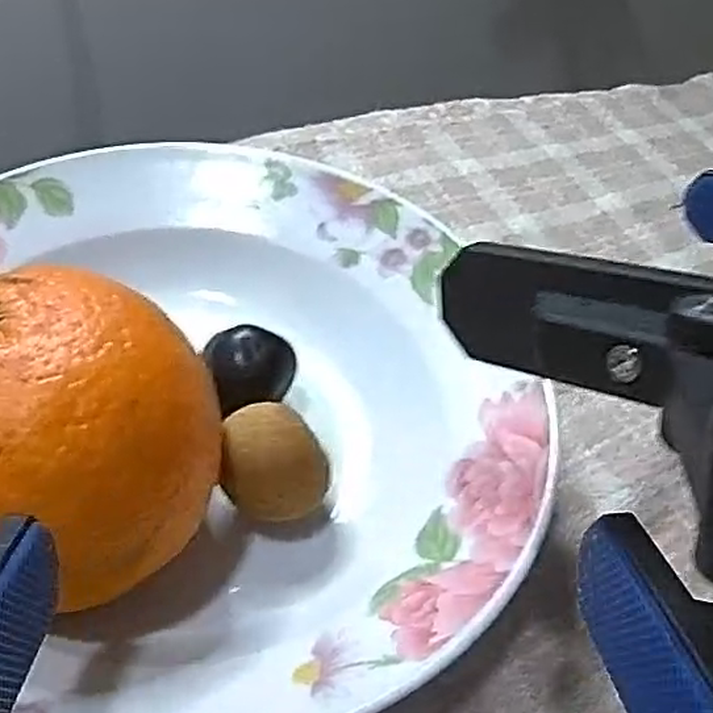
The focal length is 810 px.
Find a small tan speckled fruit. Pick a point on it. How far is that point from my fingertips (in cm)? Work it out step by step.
Where the fingertips would meet: pixel (317, 519), depth ≈ 13.1 cm
Small tan speckled fruit: pixel (271, 476), depth ≈ 16.7 cm
Ahead = object depth - fingertip depth = 16.7 - 13.1 = 3.6 cm
Right of the fingertips ≈ -1.0 cm
Down from the fingertips ≈ 0.0 cm
Distance = sqrt(ahead^2 + right^2 + down^2) = sqrt(3.6^2 + (-1.0)^2 + 0.0^2) = 3.7 cm
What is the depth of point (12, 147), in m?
0.459
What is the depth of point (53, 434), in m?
0.128
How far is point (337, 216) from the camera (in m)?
0.232
